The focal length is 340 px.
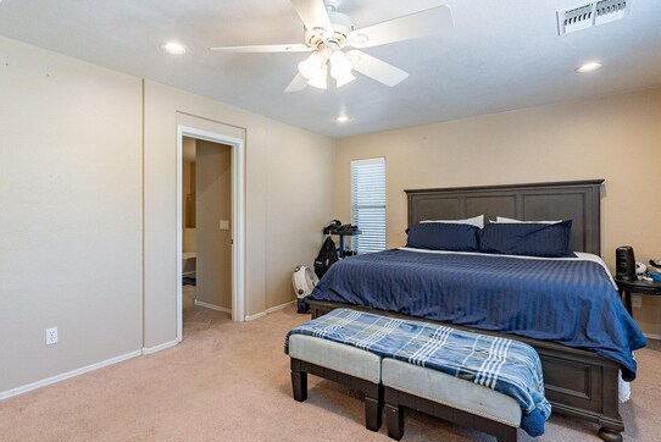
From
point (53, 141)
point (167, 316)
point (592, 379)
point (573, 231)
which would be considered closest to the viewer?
point (592, 379)

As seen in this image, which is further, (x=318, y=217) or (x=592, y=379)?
(x=318, y=217)

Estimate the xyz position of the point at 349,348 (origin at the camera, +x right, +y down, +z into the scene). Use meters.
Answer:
(0.11, 0.77, 2.10)

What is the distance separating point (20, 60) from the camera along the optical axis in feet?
7.67

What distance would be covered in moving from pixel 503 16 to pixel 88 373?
13.1ft

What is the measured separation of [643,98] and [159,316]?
17.3 feet

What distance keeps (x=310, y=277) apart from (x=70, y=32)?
11.7 ft

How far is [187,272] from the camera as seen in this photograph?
6.64 metres

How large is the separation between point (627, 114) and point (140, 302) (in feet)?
17.0

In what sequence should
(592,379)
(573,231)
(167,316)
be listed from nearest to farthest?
(592,379), (167,316), (573,231)

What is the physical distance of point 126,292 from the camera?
2957mm

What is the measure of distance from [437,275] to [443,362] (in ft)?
3.11

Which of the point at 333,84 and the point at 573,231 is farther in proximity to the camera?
the point at 573,231

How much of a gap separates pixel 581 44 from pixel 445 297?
82.9 inches

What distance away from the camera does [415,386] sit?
6.13 ft

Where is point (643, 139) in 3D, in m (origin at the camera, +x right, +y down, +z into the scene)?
(3.16, -0.82, 3.68)

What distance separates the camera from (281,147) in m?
4.60

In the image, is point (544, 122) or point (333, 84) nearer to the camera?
point (333, 84)

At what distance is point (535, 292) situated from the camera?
229 cm

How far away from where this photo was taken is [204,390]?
2.45 m

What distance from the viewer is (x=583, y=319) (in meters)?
2.12

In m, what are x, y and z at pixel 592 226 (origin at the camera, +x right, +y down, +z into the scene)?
(2.81, 0.06, 3.88)

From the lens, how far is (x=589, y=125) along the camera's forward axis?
3902mm
